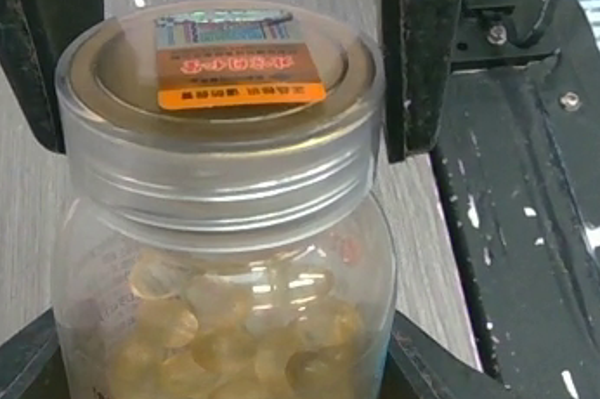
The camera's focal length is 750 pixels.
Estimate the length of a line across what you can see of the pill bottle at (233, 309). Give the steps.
True size ≈ 4.6 cm
Endpoints: (54, 309), (392, 309)
Apparent size = 392 - 54 = 338 px
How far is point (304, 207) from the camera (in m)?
0.084
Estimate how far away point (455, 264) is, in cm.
36.6
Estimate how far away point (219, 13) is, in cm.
9.9
